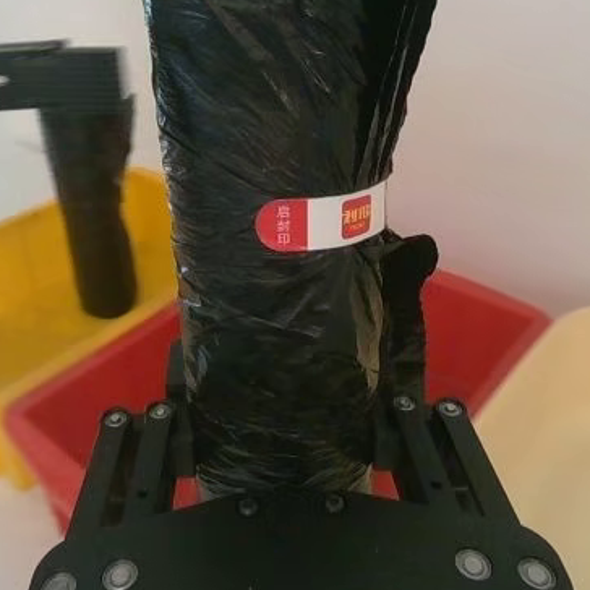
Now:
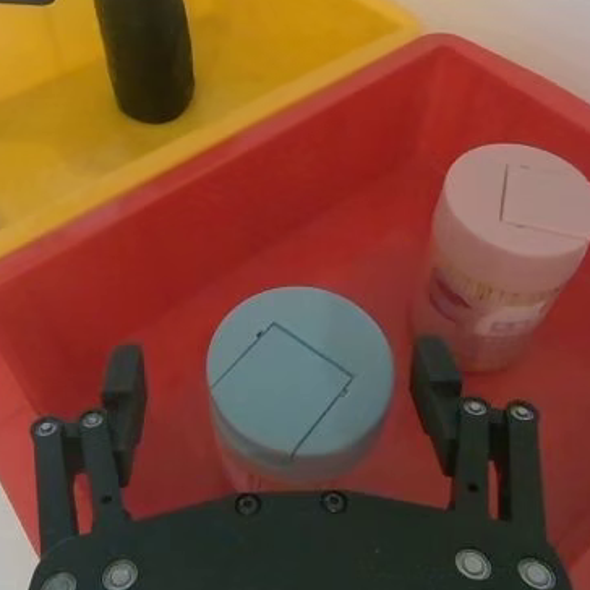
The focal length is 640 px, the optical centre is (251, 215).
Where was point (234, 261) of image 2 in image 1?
hidden
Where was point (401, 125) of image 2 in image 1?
hidden
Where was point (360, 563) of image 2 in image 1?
on the gripper
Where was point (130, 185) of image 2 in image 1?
[117, 336]
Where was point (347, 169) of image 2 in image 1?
hidden
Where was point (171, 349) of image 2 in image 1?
hidden
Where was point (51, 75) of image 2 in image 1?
[26, 295]
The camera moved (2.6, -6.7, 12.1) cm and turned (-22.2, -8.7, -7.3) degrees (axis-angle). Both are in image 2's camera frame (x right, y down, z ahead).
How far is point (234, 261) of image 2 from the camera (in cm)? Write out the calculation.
In image 1: hidden, so can't triangulate
Estimated depth ≈ 27.8 cm
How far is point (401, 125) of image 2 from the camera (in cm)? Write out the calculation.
In image 1: hidden, so can't triangulate
Estimated depth ≈ 30.0 cm
